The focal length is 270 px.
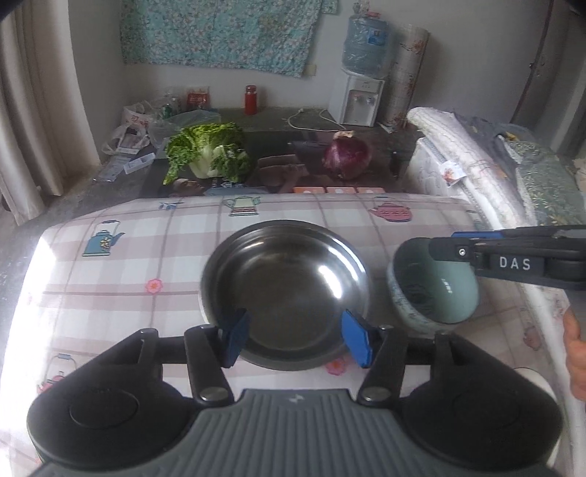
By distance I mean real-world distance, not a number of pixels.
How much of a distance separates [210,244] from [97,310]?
0.169m

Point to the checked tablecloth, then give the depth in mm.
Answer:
[110,272], 291 mm

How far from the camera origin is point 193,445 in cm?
4.1

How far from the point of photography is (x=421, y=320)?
0.235 meters

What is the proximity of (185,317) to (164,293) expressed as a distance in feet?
0.136

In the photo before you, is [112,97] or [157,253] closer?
[157,253]

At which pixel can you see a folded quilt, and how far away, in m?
[476, 154], 0.454 m

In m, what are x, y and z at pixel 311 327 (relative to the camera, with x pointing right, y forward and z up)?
(0.017, 0.274, -0.079)

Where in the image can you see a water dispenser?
(361, 95)

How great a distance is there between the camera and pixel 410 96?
1.551 meters

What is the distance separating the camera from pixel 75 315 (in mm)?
246

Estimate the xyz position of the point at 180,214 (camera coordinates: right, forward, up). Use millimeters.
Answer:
(-164, 367, 51)

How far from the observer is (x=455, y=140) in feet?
1.632

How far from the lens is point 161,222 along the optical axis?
0.351 meters

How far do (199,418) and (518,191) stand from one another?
0.651 m

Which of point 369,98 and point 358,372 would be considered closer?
point 358,372

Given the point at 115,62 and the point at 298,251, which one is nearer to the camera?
the point at 298,251

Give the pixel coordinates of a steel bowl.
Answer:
[286, 290]

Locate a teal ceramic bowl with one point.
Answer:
[432,290]

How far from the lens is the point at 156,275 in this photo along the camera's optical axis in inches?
11.73

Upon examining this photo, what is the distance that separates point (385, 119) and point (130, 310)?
193.1 cm

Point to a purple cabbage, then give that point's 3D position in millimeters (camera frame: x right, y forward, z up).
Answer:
[348,154], at (99, 477, 176)

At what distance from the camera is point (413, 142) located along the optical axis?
159.8 cm
